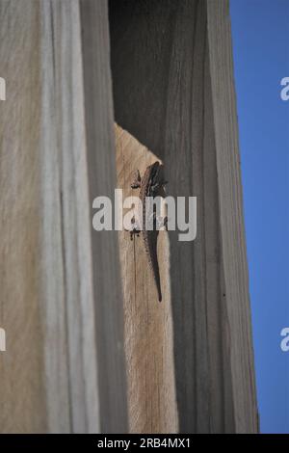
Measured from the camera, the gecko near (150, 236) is 844 mm away.
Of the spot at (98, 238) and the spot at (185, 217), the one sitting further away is the spot at (185, 217).
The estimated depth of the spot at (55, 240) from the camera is 643 mm.
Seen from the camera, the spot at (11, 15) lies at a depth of 688 mm.
